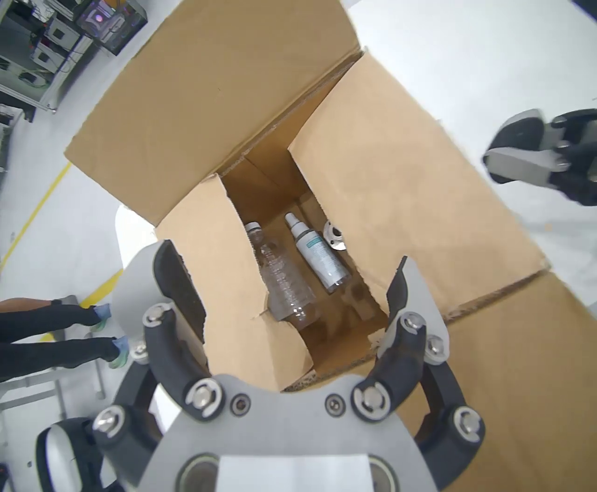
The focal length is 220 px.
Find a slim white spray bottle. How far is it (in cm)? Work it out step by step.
Pixel: (317, 254)
Opposite edges: (303, 257), (325, 241)
Size in the image = √((325 − 303)² + (257 − 241)²) = 27 px
True size ≈ 3.7 cm
Distance from the camera = focal length × true size ÷ size in the image = 220 × 3.7 ÷ 27 = 30.1 cm
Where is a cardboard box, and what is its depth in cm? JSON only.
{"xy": [201, 93], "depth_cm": 20.2}
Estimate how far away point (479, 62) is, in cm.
29.3
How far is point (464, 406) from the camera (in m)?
0.07
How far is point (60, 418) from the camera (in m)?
1.60
